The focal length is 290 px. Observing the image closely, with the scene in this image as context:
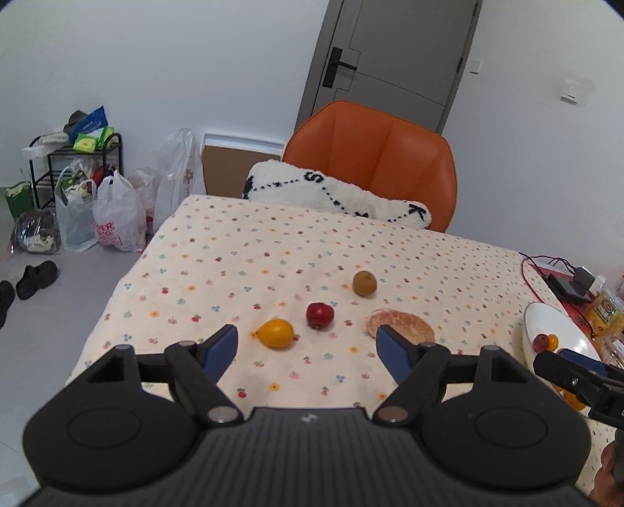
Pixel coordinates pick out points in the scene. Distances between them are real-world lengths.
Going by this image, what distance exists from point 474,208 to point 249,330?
1.416 metres

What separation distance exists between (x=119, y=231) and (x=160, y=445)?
4.585ft

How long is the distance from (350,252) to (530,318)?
0.273m

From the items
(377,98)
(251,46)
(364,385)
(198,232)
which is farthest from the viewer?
(377,98)

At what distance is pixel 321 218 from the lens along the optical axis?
430 millimetres

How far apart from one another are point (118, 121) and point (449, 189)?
1.663m

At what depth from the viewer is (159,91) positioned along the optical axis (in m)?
1.210

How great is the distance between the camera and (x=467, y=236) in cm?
131.5

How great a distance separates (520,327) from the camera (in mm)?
329

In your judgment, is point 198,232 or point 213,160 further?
point 213,160

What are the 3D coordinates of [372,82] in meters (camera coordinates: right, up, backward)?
(0.353, 0.977, -1.352)

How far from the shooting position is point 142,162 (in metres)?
1.406

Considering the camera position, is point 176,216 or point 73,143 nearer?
point 176,216

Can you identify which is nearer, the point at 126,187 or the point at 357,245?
the point at 357,245

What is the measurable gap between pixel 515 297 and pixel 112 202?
55.79 inches

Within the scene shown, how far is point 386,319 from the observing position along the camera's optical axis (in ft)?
0.862

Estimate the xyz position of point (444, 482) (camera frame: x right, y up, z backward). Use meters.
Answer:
(0.025, -0.040, -0.037)

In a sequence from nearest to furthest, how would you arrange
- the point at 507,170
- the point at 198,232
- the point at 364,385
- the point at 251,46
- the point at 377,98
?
1. the point at 364,385
2. the point at 198,232
3. the point at 507,170
4. the point at 251,46
5. the point at 377,98

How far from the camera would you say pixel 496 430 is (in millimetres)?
46

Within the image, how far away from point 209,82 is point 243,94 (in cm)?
19.8

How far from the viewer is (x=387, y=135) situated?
740mm

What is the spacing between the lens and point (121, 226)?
1.132 meters

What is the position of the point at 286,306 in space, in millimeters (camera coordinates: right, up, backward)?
(-20, -43, -270)
